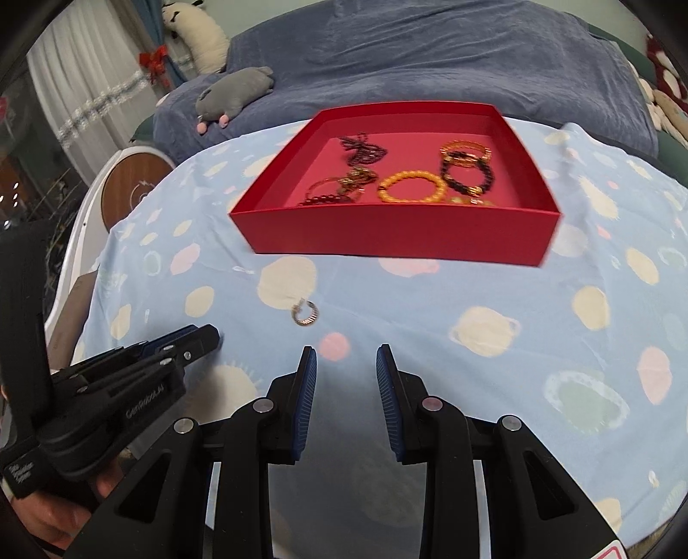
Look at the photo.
Would you say the grey plush toy near (237, 95) lies more than 500 mm from where the camera is? Reply YES or NO.
YES
Compute the norm of the vector from the red tray near (387, 237) to pixel (459, 440). (Unit: millimetres)
136
What depth does the camera see pixel (561, 381) at in millimetres?
108
what is distance of the red tray near (387, 237) to the camera
(Unit: millimetres)
173
At what distance from the camera does pixel (271, 460) appear in millimetres?
65
Any idea how far pixel (561, 381) is from the grey plush toy near (237, 95) in millimetres?
1311
More than 70 mm between the camera and pixel (489, 320)? Reply YES or NO.
YES
between pixel (505, 350) and pixel (181, 90) which is further from camera
pixel (181, 90)
